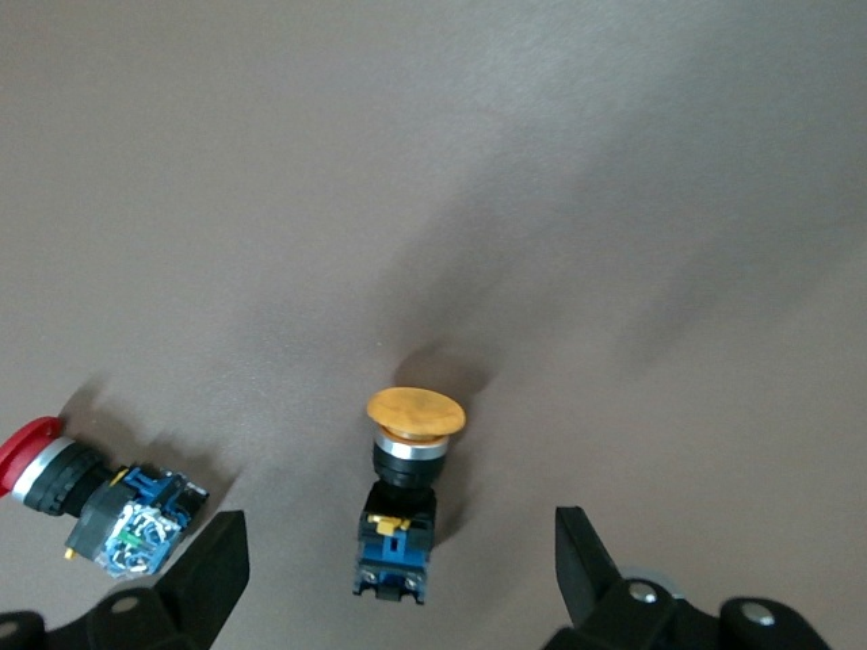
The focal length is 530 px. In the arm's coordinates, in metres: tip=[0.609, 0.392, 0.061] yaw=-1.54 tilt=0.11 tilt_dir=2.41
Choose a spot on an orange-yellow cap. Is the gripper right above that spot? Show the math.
Orange-yellow cap: pixel (416, 410)
Spot straight below the gripper: (414, 466)
Error right in the picture ~ 0.001 m
Error up in the picture ~ 0.020 m
Picture right, in the arm's axes = (cos(yaw), sin(yaw)) = (cos(-1.54), sin(-1.54)) = (0.031, -1.000)
Picture up, in the arm's axes = (-sin(yaw), cos(yaw)) = (1.000, 0.031)
Move = error right * picture right + error up * picture up = 0.001 * (0.031, -1.000) + 0.020 * (1.000, 0.031) = (0.020, 0.000) m
Target = tip + move = (0.609, 0.392) + (0.020, 0.000) = (0.629, 0.392) m
Length of the move = sqrt(0.020**2 + 0.000**2) = 0.02000 m
Lined up (within 0.02 m)? 0.02000 >= 0.02, so no
